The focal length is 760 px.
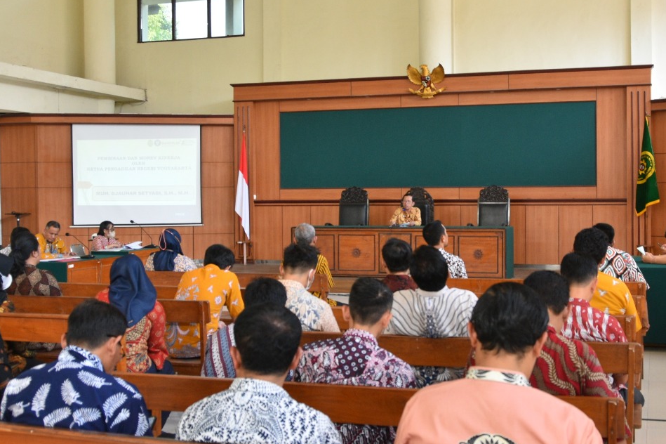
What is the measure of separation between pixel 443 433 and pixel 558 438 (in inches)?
9.1

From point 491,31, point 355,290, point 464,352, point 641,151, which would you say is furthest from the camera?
point 491,31

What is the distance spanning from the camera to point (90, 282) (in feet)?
25.1

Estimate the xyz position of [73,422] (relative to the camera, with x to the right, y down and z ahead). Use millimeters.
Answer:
(-635, 492, 1948)

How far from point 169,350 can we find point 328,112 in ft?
22.9

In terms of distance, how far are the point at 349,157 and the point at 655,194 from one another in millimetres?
4212

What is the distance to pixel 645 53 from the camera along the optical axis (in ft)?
36.5

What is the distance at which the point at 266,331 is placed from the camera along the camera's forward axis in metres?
1.77

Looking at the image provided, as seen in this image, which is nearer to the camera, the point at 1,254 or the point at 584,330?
the point at 584,330

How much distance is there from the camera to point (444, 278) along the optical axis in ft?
10.3

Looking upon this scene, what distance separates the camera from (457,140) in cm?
1051

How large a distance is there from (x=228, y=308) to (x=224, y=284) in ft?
0.48

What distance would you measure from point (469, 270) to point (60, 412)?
7.28 meters

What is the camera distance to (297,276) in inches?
137

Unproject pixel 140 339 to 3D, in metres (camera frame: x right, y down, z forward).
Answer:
(-0.89, 0.55, 3.66)

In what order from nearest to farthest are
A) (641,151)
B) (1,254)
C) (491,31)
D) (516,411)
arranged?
(516,411), (1,254), (641,151), (491,31)

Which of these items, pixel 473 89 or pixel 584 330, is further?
pixel 473 89

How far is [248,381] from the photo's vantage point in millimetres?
1762

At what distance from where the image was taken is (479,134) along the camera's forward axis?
34.1 feet

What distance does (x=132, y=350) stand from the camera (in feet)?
11.9

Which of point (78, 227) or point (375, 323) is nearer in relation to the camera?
point (375, 323)

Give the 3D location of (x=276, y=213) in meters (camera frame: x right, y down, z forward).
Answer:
(-0.83, -0.12, 11.36)

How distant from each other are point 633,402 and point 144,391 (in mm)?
1826
